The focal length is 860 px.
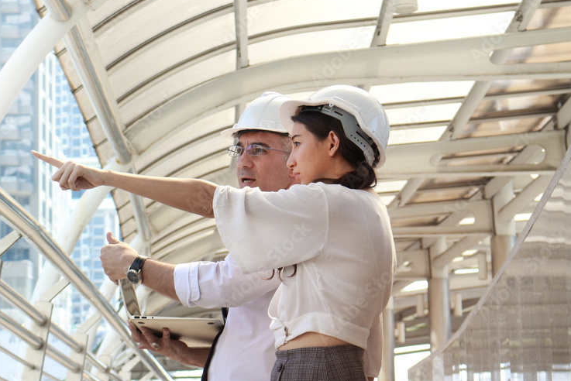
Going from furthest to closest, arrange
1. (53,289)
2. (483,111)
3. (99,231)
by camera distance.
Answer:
1. (99,231)
2. (483,111)
3. (53,289)

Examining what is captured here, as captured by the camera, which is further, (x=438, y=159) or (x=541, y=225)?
(x=438, y=159)

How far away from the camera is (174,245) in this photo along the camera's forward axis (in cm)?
1786

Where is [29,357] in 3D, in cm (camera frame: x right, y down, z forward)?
(-118, 77, 401)

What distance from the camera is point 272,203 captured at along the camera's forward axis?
2.20m

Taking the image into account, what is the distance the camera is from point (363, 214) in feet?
7.57

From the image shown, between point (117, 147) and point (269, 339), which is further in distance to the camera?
point (117, 147)

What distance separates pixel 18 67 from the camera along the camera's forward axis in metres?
6.99

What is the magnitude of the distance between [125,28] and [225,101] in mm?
1851

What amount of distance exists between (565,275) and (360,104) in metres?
0.90

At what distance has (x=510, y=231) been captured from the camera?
19.0 meters

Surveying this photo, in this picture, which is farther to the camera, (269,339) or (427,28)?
(427,28)

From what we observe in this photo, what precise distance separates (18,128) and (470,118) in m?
36.5

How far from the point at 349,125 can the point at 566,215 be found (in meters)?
0.82

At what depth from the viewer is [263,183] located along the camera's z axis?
3.18 m

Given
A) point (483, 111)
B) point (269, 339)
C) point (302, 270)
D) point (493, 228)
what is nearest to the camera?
point (302, 270)

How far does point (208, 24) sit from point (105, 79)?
1428 mm

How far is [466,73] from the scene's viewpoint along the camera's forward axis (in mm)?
10413

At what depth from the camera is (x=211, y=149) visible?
14.2m

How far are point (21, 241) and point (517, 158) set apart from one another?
582 inches

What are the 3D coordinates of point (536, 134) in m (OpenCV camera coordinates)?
(4.27, -0.95, 14.50)

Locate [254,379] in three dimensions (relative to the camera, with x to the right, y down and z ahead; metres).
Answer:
(-0.10, 0.63, 2.89)

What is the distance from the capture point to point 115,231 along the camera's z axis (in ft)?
56.8
